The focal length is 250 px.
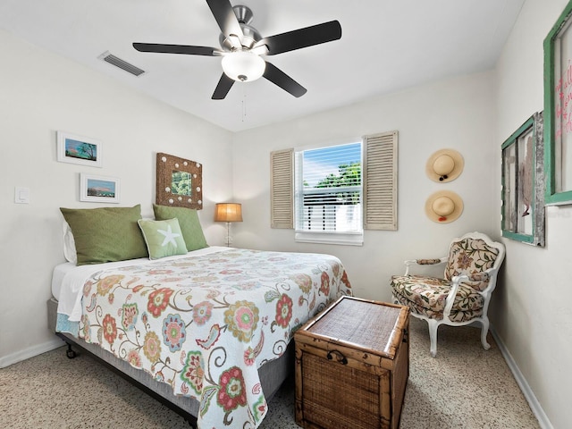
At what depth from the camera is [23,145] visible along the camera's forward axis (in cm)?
207

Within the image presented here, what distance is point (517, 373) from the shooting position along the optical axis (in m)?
1.74

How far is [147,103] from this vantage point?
2992mm

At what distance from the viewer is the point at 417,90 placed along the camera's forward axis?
2859 mm

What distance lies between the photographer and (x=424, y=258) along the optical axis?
2.82m

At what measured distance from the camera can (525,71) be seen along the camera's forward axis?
1.73 m

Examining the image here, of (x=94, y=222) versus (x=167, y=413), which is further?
(x=94, y=222)

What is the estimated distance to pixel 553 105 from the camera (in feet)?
4.23

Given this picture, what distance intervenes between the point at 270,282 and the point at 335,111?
8.87ft

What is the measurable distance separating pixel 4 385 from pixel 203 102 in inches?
122

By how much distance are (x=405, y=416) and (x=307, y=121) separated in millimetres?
3342

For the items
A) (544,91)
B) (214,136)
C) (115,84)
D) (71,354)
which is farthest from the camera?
(214,136)

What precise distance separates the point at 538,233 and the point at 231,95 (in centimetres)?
303

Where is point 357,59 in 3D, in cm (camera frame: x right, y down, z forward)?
(67, -144, 232)

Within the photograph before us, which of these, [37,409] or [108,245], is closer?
[37,409]

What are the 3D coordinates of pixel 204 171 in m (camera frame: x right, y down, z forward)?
(-1.22, -0.65, 3.75)

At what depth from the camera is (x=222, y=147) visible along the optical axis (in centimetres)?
408

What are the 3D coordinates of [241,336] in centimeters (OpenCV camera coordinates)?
(-20, 54, 111)

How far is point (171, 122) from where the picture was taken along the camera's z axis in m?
3.26

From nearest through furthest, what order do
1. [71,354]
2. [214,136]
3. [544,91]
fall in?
[544,91], [71,354], [214,136]

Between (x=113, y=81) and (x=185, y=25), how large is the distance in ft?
4.32

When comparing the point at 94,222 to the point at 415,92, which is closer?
the point at 94,222

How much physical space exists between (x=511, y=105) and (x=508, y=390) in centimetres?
208
